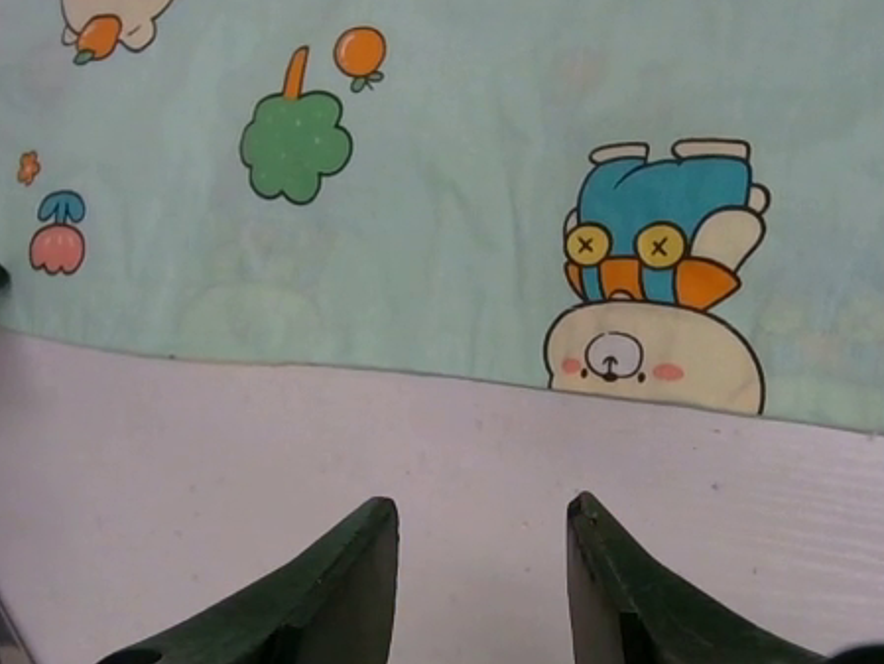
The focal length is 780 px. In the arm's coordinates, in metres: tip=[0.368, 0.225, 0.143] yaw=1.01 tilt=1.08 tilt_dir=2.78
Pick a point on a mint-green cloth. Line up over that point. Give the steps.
Mint-green cloth: at (375, 219)
Spot straight below the gripper: (615, 526)
Offset right in the image ~ -0.085 m
Offset up in the image ~ 0.116 m
Image right, in the arm's axes = (cos(yaw), sin(yaw)) = (cos(1.01), sin(1.01)) = (0.532, 0.847)
Image up, in the arm's axes = (-sin(yaw), cos(yaw)) = (-0.847, 0.532)
Move = offset right * image right + offset up * image up = -0.085 * (0.532, 0.847) + 0.116 * (-0.847, 0.532) = (-0.143, -0.010) m
Goal = tip + move = (0.368, 0.225) + (-0.143, -0.010) = (0.225, 0.215) m
Distance to move = sqrt((-0.143)**2 + (-0.010)**2) = 0.143 m
Already lined up (within 0.02 m)? 0.143 >= 0.02, so no
